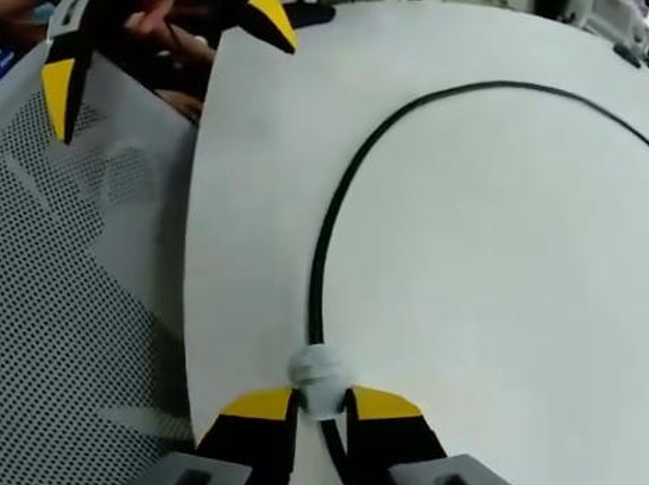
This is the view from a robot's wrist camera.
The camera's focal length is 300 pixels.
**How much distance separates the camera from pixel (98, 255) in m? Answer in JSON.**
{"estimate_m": 0.144}

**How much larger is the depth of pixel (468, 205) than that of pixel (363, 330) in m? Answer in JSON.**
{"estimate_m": 0.028}

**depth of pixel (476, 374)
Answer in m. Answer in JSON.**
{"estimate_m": 0.116}

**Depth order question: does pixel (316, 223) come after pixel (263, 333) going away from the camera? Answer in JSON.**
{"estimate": true}

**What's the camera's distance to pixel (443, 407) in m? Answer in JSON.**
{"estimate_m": 0.110}

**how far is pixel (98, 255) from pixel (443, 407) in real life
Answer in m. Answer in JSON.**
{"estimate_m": 0.207}

